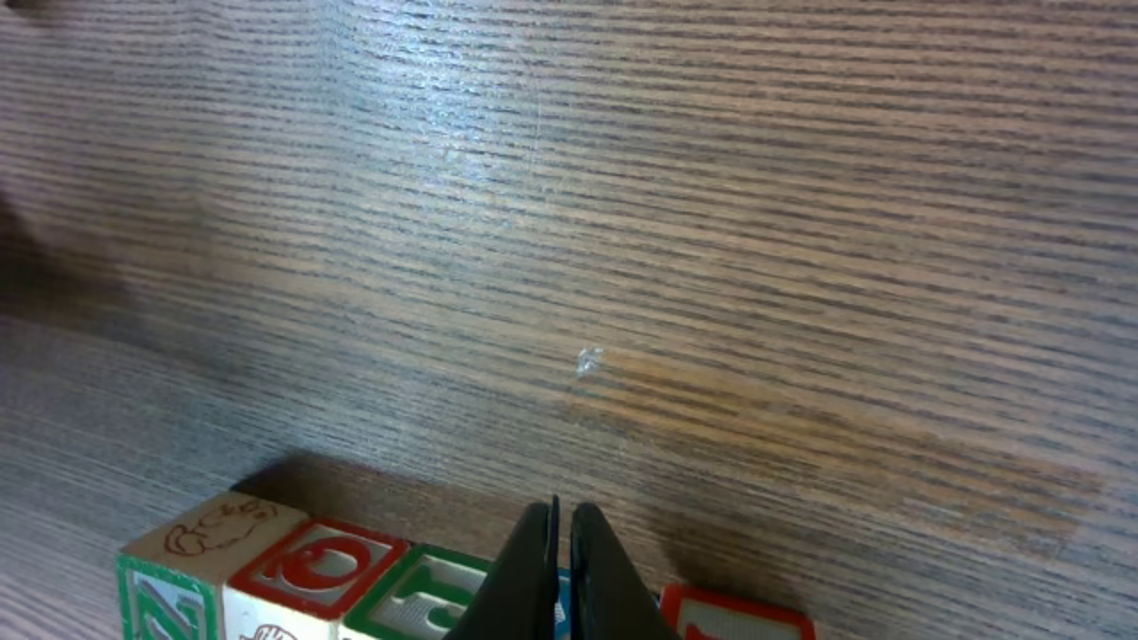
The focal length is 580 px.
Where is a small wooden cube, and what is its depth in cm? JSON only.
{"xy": [297, 587], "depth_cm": 12.2}
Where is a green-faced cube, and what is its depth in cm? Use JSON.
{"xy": [416, 601], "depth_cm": 12.2}
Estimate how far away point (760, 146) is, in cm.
10.0
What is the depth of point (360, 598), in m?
0.12
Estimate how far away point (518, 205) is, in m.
0.12
